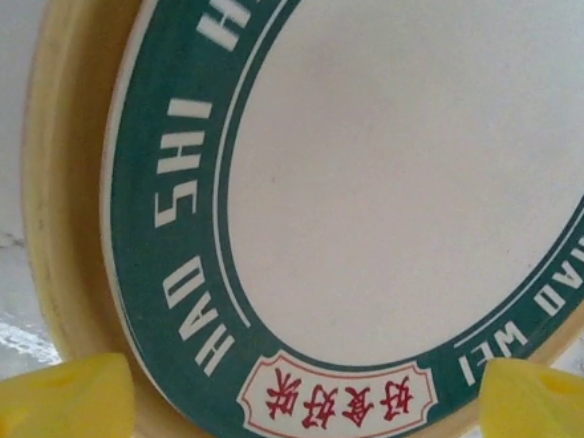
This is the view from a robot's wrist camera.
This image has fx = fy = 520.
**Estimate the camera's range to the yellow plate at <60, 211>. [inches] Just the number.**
3.4

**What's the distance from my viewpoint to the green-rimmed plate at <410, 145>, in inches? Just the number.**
5.5

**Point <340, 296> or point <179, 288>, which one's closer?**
point <179, 288>

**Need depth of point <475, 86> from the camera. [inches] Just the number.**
5.6

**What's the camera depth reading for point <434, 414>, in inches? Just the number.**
6.8

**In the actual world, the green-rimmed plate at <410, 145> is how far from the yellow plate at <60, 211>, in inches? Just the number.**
3.6

